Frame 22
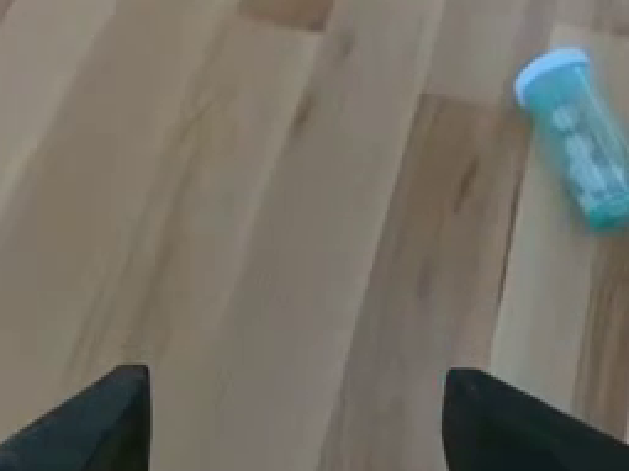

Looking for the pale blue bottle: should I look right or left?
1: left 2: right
2

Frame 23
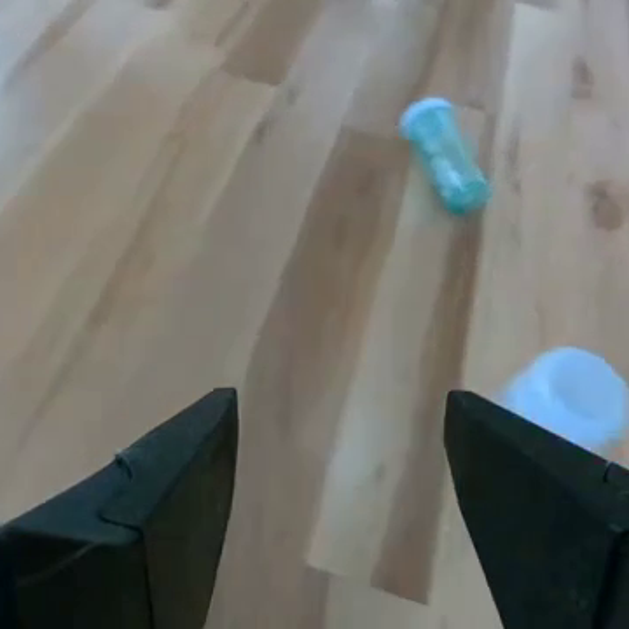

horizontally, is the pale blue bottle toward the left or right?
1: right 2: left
1

